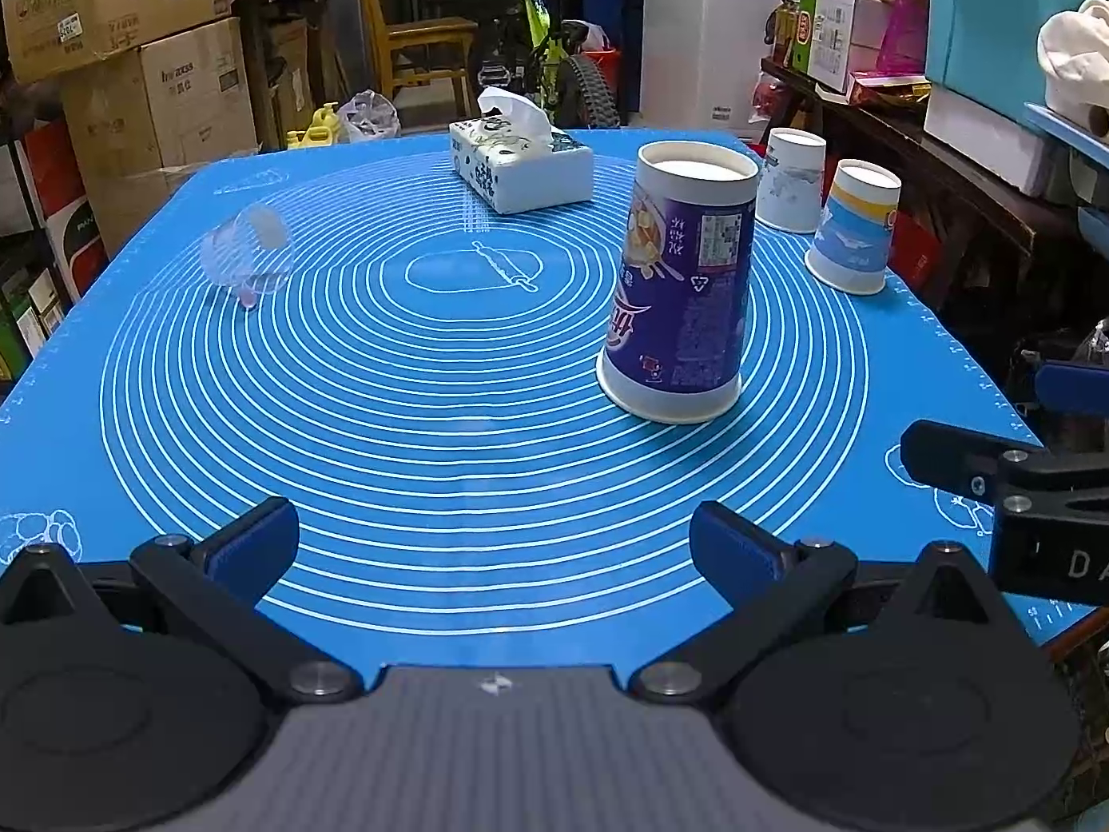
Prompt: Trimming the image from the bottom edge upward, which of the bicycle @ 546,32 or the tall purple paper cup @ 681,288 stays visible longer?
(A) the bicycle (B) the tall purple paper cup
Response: A

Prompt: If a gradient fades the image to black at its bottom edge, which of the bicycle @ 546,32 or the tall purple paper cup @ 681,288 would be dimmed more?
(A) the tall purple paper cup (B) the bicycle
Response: A

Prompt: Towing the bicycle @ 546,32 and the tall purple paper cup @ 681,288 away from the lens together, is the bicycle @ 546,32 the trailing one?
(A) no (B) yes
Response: A

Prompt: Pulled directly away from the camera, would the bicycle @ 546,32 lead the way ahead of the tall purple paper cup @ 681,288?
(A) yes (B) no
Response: A

